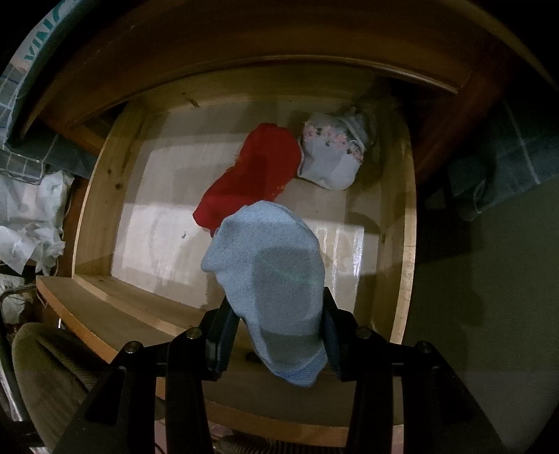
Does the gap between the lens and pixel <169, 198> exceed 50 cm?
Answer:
no
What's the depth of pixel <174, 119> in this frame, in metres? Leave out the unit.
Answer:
0.261
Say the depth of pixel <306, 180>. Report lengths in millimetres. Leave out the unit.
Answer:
214
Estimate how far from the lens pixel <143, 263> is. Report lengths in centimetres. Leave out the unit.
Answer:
23.0
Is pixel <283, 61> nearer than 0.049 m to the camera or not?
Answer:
no
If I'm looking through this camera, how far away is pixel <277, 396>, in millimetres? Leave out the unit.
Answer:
89
